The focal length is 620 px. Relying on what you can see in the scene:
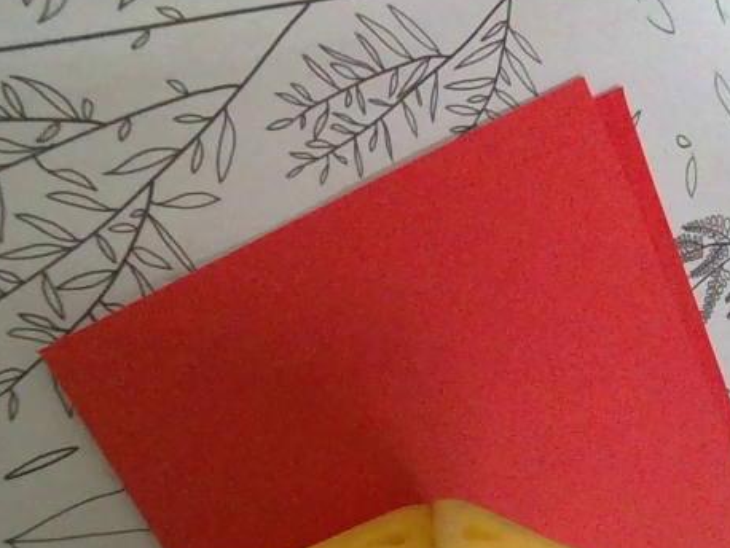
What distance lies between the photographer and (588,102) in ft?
0.354

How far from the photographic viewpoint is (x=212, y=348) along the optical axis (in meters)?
0.083

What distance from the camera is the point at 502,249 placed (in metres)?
0.100

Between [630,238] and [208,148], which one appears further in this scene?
[630,238]

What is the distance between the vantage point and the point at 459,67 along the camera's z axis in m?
0.099

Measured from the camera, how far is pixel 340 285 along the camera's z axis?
9.0 cm

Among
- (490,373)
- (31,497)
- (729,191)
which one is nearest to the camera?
(31,497)

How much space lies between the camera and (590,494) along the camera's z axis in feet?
0.340

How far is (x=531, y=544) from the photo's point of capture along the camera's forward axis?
7.3 centimetres

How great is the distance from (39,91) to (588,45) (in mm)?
86

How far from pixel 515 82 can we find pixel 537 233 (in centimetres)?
2.5

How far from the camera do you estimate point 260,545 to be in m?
0.084

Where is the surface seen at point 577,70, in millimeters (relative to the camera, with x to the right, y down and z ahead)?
(37, -36, 108)

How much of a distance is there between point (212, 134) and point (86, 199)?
0.018 meters

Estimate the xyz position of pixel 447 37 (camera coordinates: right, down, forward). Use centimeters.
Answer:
(1.3, -3.7, 9.9)

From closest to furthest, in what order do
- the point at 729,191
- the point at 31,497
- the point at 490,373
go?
the point at 31,497, the point at 490,373, the point at 729,191

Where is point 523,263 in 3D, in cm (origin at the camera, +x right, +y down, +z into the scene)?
(2.6, -0.2, 10.1)

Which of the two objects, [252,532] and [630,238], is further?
[630,238]

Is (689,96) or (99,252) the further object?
(689,96)

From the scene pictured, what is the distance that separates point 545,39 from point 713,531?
9.9 cm

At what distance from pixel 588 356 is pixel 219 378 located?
0.204 feet

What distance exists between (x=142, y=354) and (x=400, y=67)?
0.055 m

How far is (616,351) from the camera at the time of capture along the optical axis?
0.107 m
